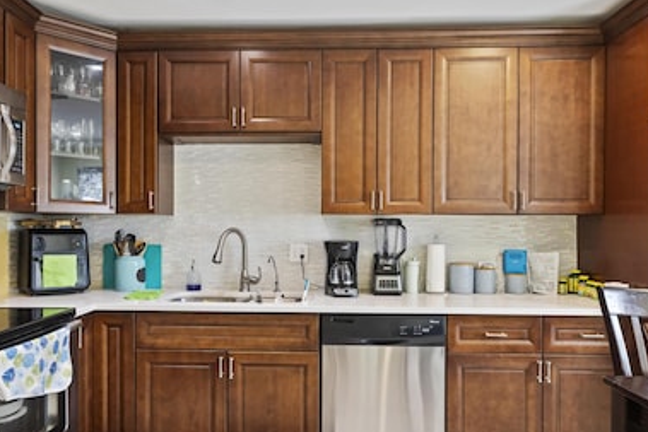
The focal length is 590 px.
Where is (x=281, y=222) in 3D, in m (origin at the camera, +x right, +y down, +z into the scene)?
(-0.26, 0.04, 3.56)

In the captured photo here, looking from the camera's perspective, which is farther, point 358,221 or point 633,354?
point 358,221

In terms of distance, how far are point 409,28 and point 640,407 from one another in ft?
7.73

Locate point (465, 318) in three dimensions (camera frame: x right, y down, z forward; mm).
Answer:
(690, 503, 2885)

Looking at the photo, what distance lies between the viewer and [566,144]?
3242mm

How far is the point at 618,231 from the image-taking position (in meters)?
3.07

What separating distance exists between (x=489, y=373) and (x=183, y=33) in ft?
7.92

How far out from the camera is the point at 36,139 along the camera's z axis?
2.95 meters

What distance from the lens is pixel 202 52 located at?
10.7ft

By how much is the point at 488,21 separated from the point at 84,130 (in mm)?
2254

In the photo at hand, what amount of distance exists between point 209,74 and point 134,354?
5.11 feet

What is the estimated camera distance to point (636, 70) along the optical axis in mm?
2913

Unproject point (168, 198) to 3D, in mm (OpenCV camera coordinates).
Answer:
(-922, -99, 3458)

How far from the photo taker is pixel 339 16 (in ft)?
10.3

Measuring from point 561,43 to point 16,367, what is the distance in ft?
9.94

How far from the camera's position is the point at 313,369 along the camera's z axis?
2883mm

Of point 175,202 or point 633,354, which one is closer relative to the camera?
point 633,354

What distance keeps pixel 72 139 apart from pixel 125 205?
17.5 inches

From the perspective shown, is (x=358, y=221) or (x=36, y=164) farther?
(x=358, y=221)

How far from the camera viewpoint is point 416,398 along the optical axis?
113 inches

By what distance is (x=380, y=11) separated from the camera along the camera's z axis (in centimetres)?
307
